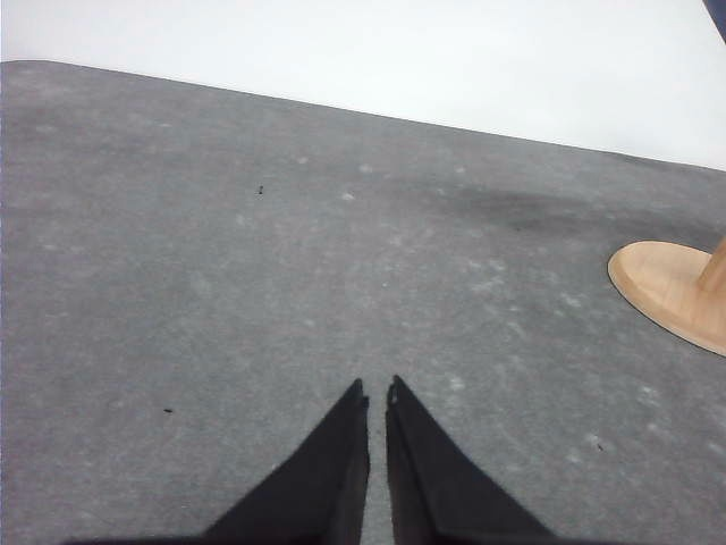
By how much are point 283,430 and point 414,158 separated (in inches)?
16.25

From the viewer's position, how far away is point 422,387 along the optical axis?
0.953ft

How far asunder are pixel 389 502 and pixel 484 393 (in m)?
0.093

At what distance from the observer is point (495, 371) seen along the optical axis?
313 mm

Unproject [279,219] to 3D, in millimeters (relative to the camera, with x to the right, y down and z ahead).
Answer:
(-80, -43, 421)

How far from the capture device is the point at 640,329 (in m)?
0.377

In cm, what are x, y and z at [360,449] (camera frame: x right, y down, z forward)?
(-0.3, 3.3, 9.5)

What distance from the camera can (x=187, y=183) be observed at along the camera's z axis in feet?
1.462

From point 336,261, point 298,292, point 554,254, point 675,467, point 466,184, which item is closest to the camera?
point 675,467

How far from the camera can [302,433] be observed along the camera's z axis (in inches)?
9.88

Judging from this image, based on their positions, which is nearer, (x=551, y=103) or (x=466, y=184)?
(x=466, y=184)

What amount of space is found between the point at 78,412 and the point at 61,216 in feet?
0.625

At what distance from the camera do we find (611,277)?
1.423 feet

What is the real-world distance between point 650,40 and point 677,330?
0.460 meters

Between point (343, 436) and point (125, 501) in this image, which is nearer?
point (343, 436)

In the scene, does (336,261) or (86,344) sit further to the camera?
(336,261)

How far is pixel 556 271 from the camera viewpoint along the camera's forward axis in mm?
428

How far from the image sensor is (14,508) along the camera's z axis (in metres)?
0.198

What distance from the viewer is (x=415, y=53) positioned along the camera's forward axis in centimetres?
66.9

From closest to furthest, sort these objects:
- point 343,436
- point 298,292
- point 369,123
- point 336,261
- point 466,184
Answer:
point 343,436
point 298,292
point 336,261
point 466,184
point 369,123

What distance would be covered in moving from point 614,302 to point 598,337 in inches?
2.26

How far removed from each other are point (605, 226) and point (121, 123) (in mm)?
503

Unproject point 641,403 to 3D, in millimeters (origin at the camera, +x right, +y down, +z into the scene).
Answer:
(159, 79, 312)
